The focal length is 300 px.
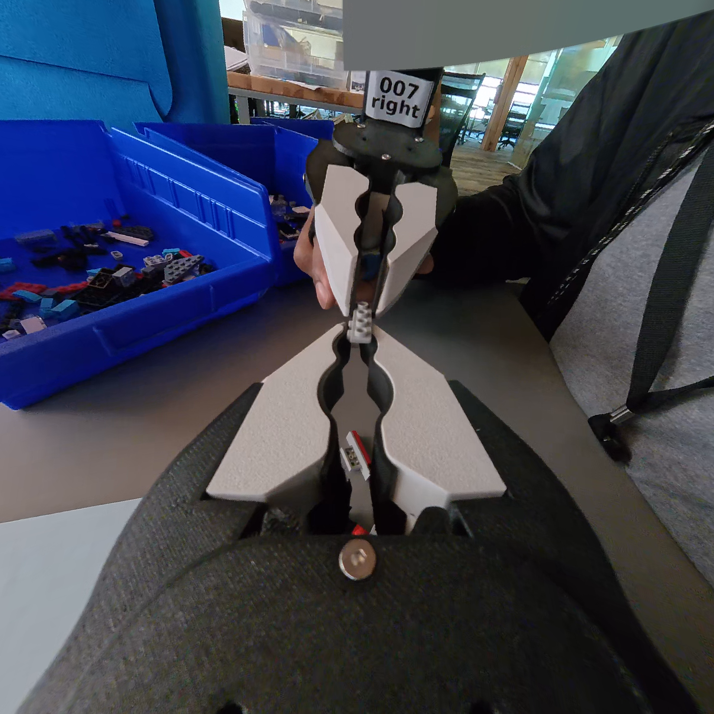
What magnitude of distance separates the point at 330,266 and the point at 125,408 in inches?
6.80

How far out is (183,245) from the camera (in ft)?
1.139

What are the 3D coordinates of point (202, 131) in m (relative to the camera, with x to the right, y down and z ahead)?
(-0.217, -0.317, 0.421)

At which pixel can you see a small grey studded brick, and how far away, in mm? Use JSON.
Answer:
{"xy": [359, 328], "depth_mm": 122}

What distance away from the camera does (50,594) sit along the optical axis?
0.427ft

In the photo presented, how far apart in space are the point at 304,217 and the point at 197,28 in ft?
0.798

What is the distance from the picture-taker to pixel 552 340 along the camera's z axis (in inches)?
12.25

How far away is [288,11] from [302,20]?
0.180 feet

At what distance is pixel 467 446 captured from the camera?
0.074m

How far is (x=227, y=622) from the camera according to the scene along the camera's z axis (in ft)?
0.143

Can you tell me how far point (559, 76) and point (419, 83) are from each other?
674.8 cm

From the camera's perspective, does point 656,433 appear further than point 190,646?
Yes

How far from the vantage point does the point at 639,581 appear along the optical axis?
16.6 centimetres

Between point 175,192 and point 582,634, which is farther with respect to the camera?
point 175,192

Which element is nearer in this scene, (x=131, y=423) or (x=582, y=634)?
(x=582, y=634)

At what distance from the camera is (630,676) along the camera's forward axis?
39 mm

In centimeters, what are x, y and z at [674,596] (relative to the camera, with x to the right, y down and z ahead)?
(17.3, 13.0, 16.3)

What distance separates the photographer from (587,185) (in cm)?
28.7
